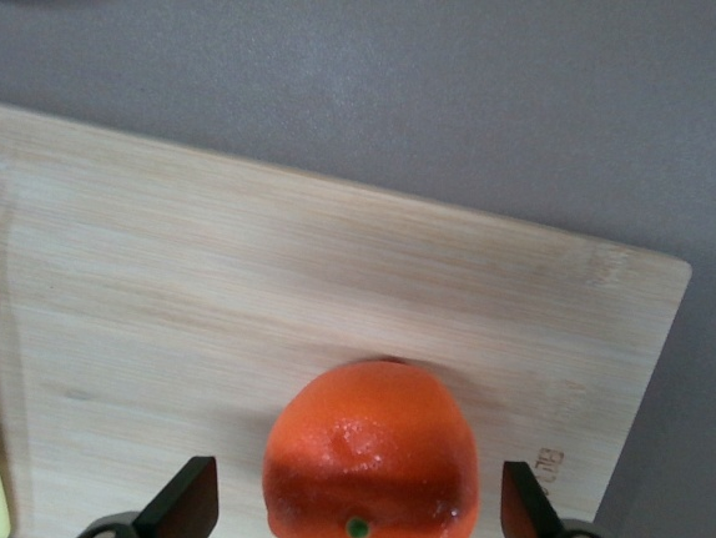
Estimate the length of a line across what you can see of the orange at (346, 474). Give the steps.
Actual size ≈ 7.0 cm
Opposite edges: (263, 474), (477, 474)
Size in the image = 477 - 263 = 214 px
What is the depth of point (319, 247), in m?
0.179
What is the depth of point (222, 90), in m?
0.179
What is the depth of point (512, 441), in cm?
19.6
